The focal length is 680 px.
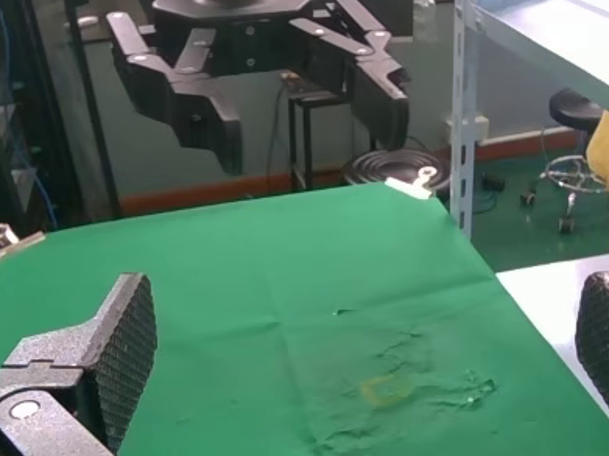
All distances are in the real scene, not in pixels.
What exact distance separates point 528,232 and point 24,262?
1754mm

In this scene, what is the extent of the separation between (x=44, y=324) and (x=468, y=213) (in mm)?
526

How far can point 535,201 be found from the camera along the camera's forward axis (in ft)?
7.860

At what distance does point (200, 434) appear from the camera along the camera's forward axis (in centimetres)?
59.3

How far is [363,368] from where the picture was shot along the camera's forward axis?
65.0 cm

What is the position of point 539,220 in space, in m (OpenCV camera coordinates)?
(0.803, -0.026, 2.289)

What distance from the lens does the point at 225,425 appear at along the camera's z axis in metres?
0.600

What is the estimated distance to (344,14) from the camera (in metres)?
0.354

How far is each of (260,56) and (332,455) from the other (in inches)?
13.81

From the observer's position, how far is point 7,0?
2033mm

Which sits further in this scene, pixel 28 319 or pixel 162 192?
pixel 162 192

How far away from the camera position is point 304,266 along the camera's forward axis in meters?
0.808

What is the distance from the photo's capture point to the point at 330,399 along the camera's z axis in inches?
24.31

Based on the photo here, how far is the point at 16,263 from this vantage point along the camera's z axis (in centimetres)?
86.6

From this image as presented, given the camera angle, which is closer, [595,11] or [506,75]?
[595,11]

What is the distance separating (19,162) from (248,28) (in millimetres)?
1946

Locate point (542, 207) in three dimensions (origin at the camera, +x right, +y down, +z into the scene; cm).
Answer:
(83.6, -7.1, 235.3)

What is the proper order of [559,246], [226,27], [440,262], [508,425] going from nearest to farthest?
[226,27] → [508,425] → [440,262] → [559,246]

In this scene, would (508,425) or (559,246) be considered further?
(559,246)

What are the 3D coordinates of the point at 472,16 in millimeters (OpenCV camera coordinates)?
(177, -222, 715)

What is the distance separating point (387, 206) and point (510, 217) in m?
1.517

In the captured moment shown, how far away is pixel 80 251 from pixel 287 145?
64.63 inches

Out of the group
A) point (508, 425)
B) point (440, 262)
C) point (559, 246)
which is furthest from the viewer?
point (559, 246)
